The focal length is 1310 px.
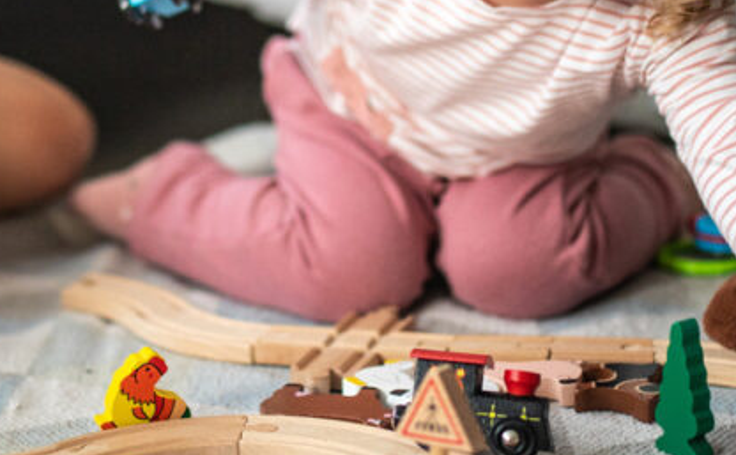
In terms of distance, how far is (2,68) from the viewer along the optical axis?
1.18 m

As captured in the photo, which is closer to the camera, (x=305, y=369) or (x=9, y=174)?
(x=305, y=369)

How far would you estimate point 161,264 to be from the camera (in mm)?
1093

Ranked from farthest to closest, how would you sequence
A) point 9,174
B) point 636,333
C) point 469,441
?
point 9,174 → point 636,333 → point 469,441

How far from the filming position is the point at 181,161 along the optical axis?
1.11 metres

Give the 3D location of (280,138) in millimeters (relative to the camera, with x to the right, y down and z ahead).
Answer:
(-73, -74, 1093)

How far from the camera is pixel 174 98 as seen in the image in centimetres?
135

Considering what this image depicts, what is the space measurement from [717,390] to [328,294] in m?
0.29

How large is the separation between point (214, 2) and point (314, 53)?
0.26 m

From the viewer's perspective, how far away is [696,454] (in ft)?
2.46

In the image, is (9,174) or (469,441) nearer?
(469,441)

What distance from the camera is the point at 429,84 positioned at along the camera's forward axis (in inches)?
37.8

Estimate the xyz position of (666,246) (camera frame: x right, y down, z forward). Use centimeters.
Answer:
(24, 1, 108)

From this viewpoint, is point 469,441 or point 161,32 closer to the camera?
point 469,441

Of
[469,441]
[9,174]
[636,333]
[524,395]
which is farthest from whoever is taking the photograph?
[9,174]

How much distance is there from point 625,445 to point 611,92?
0.25 metres

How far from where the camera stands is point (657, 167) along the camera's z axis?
41.9 inches

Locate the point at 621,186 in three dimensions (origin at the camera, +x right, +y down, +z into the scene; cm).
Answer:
(19, -3, 103)

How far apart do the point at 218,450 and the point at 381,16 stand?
350 millimetres

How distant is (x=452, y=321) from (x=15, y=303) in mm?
336

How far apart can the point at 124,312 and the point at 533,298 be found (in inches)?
11.8

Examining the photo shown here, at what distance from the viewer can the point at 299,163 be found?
3.44 ft

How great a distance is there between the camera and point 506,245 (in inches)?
38.0
